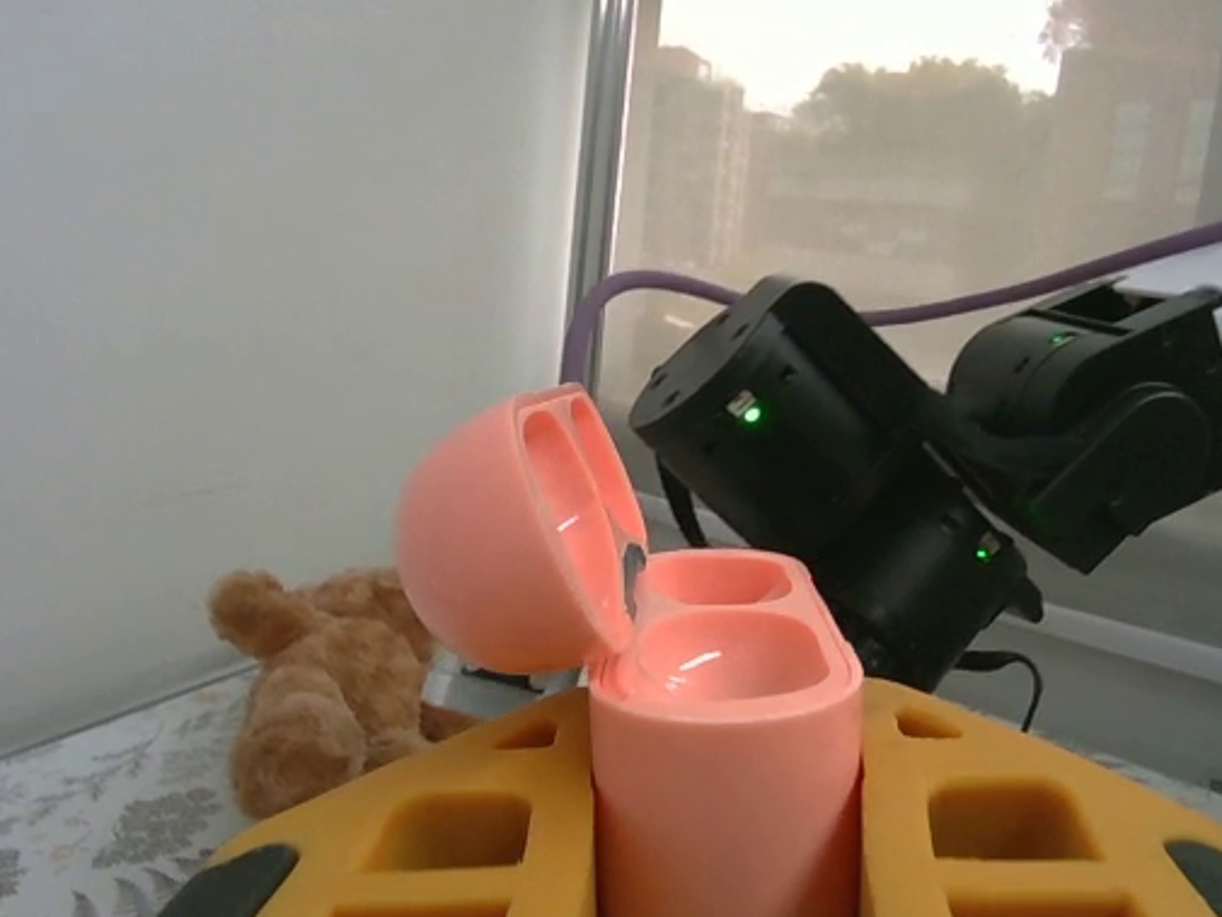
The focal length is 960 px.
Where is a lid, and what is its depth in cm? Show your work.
Location: (516, 516)
Opposite edges: (477, 414), (562, 669)
Apparent span = √((562 - 477)² + (669 - 414)²) = 269 px
Physical span ≈ 2.0 cm
Depth = focal length · physical span / apparent span = 960 · 2.0 / 269 = 7.1 cm
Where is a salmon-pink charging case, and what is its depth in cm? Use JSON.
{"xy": [727, 685], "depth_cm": 7.2}
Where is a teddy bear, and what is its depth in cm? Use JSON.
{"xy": [335, 707], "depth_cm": 48.4}
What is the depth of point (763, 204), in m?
0.950
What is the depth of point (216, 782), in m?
0.578
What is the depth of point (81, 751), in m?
0.595
